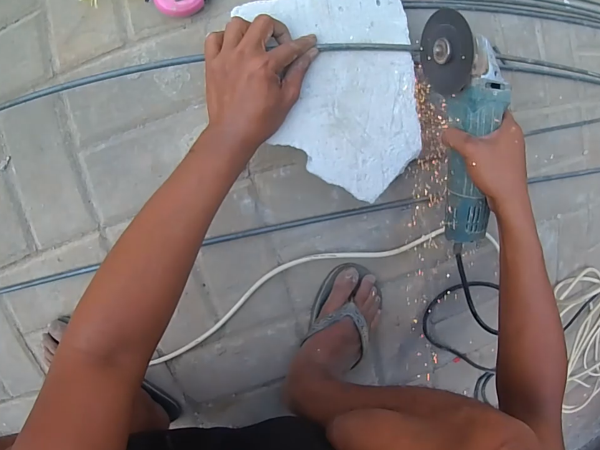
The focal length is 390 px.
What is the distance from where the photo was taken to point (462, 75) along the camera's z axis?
35.5 cm

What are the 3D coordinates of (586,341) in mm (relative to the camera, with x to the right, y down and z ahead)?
(754, 292, 768)

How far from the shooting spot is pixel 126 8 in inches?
15.74

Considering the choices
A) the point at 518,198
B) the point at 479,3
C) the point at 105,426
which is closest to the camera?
the point at 105,426

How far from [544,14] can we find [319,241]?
1.919ft

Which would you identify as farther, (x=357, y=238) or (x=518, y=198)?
(x=357, y=238)

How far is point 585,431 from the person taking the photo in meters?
1.01

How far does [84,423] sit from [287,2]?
0.43 meters

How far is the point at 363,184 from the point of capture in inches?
17.60

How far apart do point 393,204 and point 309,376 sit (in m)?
0.27

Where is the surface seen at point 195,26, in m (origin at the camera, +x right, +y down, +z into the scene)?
(-0.135, -0.254, 0.430)

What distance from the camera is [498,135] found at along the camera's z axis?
0.37 meters

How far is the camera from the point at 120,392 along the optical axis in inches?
9.17

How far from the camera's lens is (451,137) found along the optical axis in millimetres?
391

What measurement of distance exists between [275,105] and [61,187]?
31.1cm

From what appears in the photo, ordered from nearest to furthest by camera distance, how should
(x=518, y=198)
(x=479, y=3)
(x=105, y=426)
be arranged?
(x=105, y=426) < (x=518, y=198) < (x=479, y=3)

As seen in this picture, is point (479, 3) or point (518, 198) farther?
point (479, 3)

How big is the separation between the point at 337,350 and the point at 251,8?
444 millimetres

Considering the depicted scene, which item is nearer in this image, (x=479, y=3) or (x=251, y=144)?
(x=251, y=144)

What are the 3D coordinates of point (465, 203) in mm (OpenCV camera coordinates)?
(193, -28, 420)

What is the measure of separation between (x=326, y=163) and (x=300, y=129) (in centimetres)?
5.0

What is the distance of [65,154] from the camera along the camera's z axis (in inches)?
17.00

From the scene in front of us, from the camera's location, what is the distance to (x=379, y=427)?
26.7cm
